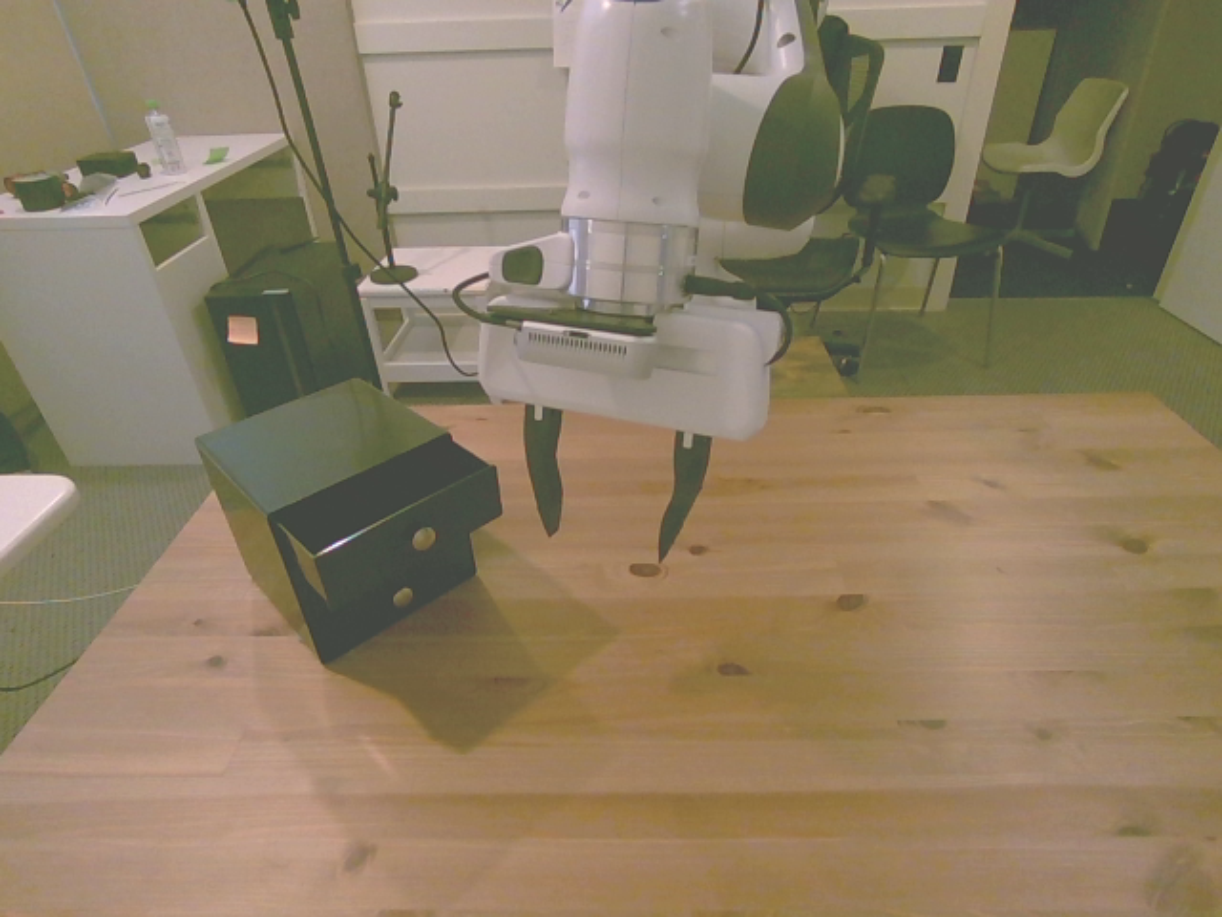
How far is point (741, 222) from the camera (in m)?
0.52
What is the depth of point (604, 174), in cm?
42.3
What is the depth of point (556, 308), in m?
0.47
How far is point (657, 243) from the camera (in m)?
0.43
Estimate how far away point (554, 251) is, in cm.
45.1
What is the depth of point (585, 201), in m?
0.43
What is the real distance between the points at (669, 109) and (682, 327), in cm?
12.1
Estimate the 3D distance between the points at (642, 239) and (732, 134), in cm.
11.1
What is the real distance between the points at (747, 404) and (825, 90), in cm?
21.3
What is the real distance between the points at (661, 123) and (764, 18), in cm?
24.4
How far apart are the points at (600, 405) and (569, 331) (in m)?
0.05
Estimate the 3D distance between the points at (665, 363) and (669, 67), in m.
0.17
